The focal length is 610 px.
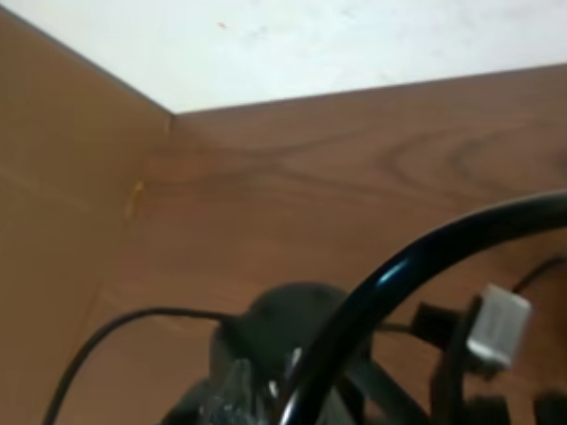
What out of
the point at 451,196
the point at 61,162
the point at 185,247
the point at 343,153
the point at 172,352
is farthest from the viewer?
the point at 61,162

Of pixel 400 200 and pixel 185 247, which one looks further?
pixel 185 247

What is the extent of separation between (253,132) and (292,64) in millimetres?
155

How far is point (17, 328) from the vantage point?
37.07 inches

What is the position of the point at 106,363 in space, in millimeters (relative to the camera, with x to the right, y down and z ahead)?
(-264, 226, 909)

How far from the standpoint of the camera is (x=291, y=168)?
0.804 m

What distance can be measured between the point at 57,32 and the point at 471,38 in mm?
626

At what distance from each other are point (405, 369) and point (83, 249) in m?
0.642

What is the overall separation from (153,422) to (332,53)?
512mm

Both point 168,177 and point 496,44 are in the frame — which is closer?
point 496,44

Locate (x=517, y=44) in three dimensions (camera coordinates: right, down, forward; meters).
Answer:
(0.221, -0.160, 0.580)

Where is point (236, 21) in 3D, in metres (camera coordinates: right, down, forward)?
(-0.056, -0.225, 0.713)

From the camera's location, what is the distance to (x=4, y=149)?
91.5cm

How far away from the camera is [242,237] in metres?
0.813

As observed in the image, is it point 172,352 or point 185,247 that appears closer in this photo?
point 172,352

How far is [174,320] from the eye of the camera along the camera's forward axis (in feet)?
2.755

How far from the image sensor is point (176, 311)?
83.9 centimetres

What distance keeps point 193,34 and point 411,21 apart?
30.4 centimetres

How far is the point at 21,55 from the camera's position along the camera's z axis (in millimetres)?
921

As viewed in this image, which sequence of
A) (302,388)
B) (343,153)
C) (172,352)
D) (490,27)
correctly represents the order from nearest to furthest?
(302,388), (490,27), (343,153), (172,352)

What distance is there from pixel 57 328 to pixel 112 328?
0.116m

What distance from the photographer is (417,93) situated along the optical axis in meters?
0.702

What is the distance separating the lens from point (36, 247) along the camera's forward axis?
3.131 ft
